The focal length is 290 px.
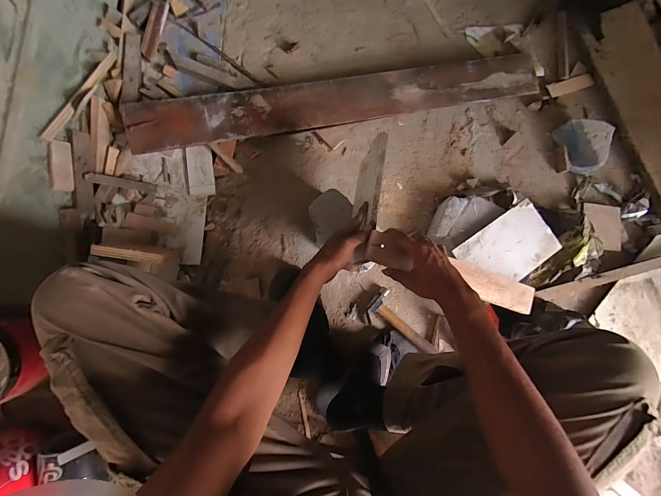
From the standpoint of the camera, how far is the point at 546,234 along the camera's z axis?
2.330 ft

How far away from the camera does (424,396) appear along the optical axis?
0.47 metres

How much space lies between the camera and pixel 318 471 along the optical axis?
0.37m

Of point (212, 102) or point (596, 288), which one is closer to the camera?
point (212, 102)

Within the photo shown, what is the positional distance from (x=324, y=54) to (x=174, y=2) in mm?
382

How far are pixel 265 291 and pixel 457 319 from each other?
1.441 ft

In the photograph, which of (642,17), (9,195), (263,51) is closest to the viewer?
(9,195)

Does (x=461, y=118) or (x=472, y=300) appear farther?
(x=461, y=118)

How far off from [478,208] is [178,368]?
70.2cm

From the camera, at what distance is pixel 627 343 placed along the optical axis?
1.144ft

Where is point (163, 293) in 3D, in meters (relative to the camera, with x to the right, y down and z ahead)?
(-0.234, 0.063, 0.411)

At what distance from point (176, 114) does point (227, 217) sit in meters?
0.25

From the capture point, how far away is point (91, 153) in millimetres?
643

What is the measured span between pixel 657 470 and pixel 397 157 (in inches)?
41.35

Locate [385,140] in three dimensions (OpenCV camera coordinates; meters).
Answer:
(0.104, -0.204, 0.557)

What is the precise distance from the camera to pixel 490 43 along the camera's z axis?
86.5cm

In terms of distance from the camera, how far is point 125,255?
21.45 inches

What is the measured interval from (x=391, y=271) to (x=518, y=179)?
1.840 feet

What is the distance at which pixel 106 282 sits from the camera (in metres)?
0.36

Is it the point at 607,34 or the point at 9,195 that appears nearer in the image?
the point at 9,195

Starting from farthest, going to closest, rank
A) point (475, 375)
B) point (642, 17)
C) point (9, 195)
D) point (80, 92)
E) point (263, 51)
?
point (642, 17) → point (263, 51) → point (80, 92) → point (9, 195) → point (475, 375)

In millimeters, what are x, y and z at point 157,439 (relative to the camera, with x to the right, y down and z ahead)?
(-193, 213, 326)

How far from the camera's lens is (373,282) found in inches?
28.88
